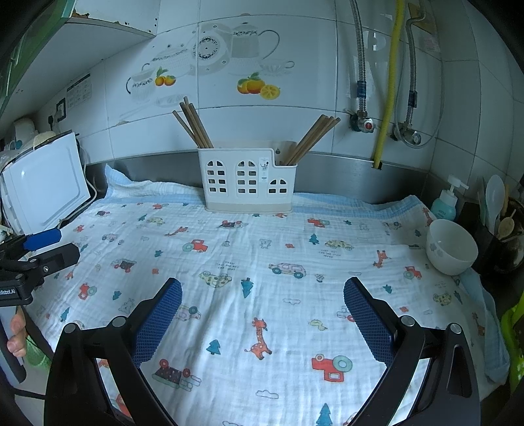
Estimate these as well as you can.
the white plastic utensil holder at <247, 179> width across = 18.4 cm
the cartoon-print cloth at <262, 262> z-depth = 30.5 cm
